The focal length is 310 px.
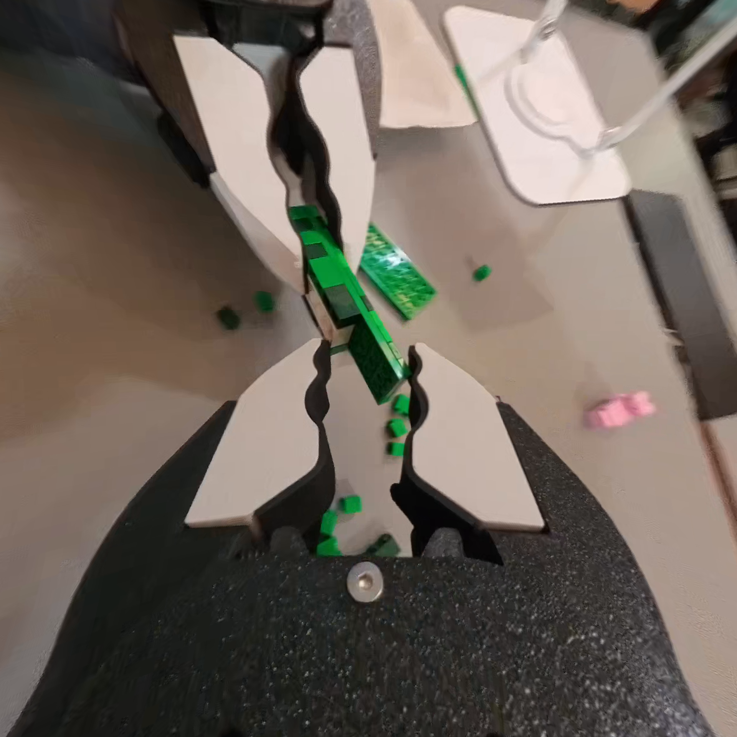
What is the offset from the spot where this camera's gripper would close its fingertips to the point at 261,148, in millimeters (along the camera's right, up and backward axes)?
(-42, 75, 24)

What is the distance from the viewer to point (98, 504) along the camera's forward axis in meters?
0.149

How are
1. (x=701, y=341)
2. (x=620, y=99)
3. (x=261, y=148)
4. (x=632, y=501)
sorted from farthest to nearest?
(x=620, y=99) > (x=701, y=341) > (x=632, y=501) > (x=261, y=148)

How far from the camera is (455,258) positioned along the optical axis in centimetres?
24.8

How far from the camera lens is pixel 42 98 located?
180 mm

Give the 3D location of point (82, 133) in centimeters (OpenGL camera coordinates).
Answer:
(-16.9, 13.8, -18.2)

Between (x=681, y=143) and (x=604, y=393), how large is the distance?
0.398 m

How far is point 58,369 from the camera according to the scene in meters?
0.155

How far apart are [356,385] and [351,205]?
0.104m

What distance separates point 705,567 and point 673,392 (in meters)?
0.145

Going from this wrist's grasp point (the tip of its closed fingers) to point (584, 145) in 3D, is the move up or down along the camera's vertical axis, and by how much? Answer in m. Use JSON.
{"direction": "up", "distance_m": 0.223}

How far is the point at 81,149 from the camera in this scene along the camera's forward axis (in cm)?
18.1

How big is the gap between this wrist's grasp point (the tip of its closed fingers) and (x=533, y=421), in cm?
16.3

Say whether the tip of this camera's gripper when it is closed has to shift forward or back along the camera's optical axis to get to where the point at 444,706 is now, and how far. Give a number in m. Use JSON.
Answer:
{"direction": "back", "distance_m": 0.105}

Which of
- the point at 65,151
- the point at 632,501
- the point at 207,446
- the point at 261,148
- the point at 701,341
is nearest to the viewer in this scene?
the point at 207,446

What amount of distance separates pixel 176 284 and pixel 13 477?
11.8cm

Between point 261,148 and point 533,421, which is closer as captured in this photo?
point 261,148

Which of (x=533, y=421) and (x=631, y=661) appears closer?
(x=631, y=661)

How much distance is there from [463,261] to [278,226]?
169 mm

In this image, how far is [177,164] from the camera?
0.196 m

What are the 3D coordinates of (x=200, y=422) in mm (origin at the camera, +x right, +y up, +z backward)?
(-92, -30, -169)

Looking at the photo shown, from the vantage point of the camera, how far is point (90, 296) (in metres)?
0.166

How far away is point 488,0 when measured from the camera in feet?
1.113

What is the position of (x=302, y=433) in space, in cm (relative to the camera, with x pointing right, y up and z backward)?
(-1.7, -1.7, -8.1)

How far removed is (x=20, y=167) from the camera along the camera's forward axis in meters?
0.169

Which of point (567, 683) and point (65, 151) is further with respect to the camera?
point (65, 151)

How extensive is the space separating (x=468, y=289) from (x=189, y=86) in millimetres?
200
